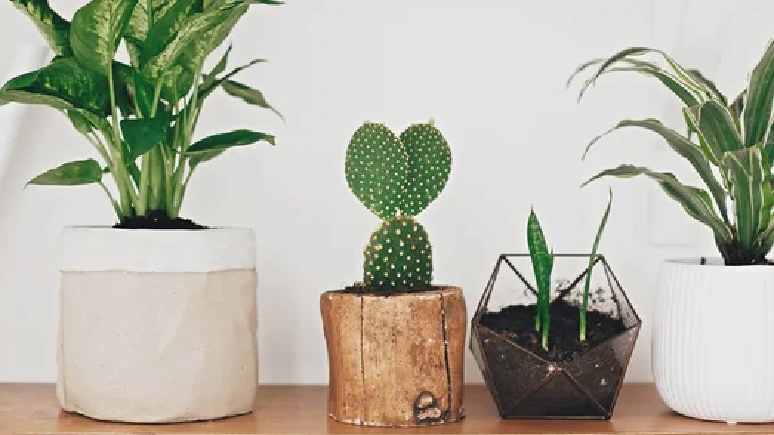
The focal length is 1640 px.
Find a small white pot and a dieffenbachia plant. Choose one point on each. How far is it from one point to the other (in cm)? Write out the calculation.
Small white pot: pixel (157, 324), depth ≈ 113.8 cm
Dieffenbachia plant: pixel (156, 49), depth ≈ 113.6 cm
Gap across the image ≈ 19.0 cm
Depth gap = 113.8 - 113.6 = 0.2 cm
Straight-line distance = √(gap across the image² + depth gap²) = √(19.0² + 0.2²) = 19.0 cm
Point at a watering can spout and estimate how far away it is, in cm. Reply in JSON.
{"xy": [2, 141], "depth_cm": 126.1}
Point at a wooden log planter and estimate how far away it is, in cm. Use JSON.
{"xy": [395, 357], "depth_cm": 113.4}
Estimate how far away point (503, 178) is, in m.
1.352
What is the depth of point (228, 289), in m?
1.162
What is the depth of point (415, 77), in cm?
135.2
